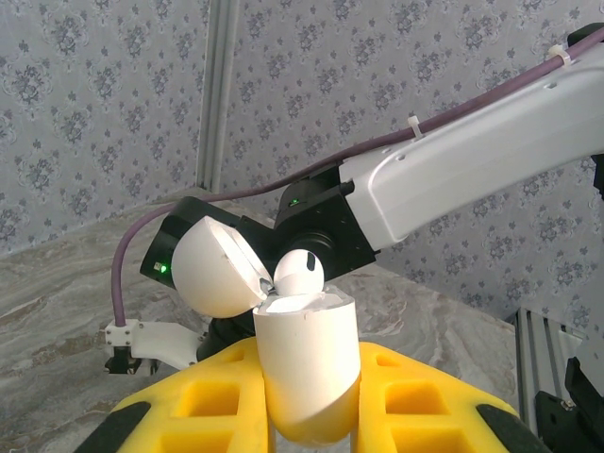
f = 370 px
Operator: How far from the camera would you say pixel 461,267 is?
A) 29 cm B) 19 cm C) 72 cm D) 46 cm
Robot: C
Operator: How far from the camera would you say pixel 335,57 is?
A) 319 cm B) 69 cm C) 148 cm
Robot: B
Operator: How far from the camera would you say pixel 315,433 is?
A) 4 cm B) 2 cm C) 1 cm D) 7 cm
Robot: D
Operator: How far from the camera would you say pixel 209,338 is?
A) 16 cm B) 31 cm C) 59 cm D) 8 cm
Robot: B
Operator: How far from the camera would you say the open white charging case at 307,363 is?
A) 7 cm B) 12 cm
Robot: A
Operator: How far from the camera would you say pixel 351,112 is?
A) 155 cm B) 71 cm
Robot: B
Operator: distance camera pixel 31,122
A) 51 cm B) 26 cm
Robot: A
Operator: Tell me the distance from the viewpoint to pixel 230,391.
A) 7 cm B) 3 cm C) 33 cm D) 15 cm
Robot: A
